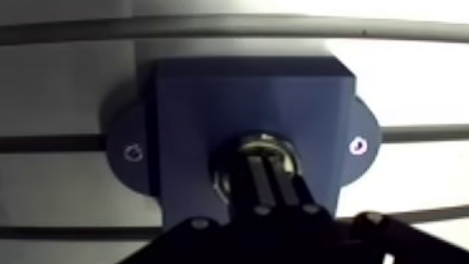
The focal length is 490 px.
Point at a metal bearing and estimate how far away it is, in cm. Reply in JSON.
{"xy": [258, 143], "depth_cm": 17.6}
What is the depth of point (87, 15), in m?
0.182
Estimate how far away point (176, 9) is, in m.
0.182
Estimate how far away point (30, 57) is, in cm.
18.9
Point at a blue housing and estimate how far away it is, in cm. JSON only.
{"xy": [189, 121], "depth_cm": 17.7}
